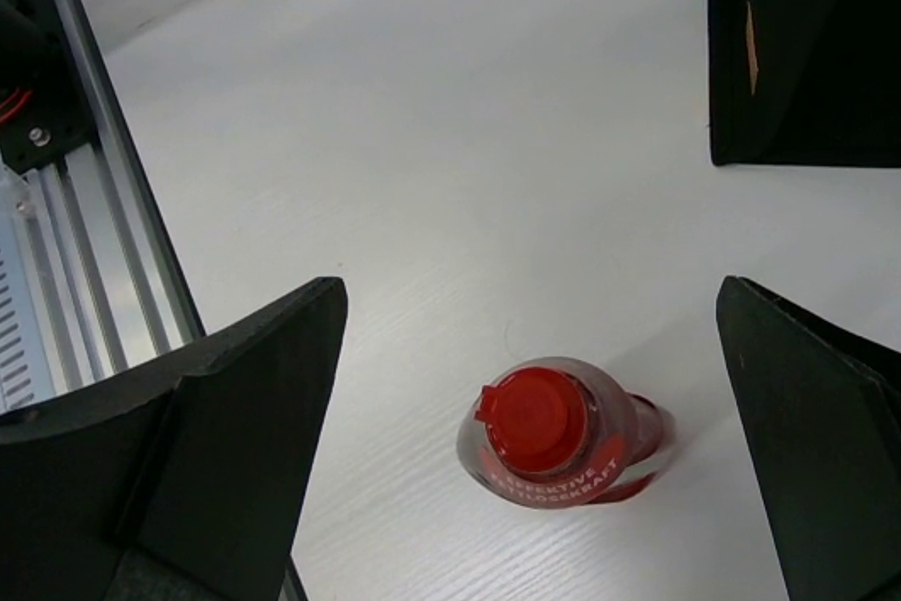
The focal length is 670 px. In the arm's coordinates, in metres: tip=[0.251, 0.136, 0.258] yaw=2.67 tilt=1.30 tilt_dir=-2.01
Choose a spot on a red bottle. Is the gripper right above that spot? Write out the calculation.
Red bottle: at (554, 437)
Where the gripper would land: (589, 424)
Gap right in the picture ≈ 0.000 m
Gap up in the picture ≈ -0.026 m
Picture right, in the arm's axes = (cos(yaw), sin(yaw)) = (cos(2.67), sin(2.67)) = (-0.891, 0.454)
Picture up, in the arm's axes = (-sin(yaw), cos(yaw)) = (-0.454, -0.891)
Move = gap right × picture right + gap up × picture up = 0.000 × (-0.891, 0.454) + (-0.026) × (-0.454, -0.891) = (0.012, 0.023) m
Target = tip + move = (0.251, 0.136) + (0.012, 0.023) = (0.263, 0.159) m
Length of the move = √(0.012² + 0.023²) = 0.026 m
Lined up (within 0.02 m)? 0.026 ≥ 0.02, so no
